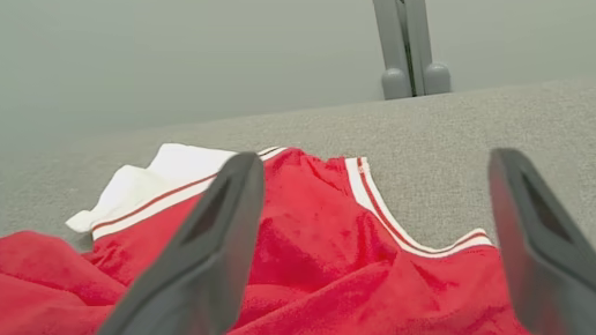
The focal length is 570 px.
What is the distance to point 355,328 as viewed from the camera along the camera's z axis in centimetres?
29.2

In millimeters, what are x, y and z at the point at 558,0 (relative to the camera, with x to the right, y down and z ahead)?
(381, -243, 782)

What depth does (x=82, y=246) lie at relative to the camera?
17.30 inches

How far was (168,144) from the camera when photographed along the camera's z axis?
0.566 m

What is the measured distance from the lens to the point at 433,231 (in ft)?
1.184

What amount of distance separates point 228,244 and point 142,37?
92.2 centimetres

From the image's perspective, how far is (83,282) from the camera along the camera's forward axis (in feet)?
1.164

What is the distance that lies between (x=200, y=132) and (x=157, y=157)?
70 mm

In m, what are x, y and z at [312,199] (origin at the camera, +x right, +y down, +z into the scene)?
(0.010, 0.021, 0.382)

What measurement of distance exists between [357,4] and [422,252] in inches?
23.34

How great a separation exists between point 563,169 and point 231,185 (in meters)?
0.344

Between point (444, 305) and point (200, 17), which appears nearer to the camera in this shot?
point (444, 305)

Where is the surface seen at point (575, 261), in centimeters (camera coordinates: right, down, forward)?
(3.9, 1.3, 7.8)

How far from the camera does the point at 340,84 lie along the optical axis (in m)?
0.936

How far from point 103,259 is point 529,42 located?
27.47 inches

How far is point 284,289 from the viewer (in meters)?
0.328

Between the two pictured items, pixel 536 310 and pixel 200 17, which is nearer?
pixel 536 310

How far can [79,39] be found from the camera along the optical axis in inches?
38.36

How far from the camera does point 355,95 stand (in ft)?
3.068

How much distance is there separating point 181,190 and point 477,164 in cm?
21.5

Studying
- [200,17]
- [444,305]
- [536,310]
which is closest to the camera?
[536,310]

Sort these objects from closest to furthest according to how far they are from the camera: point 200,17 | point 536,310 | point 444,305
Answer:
point 536,310 → point 444,305 → point 200,17
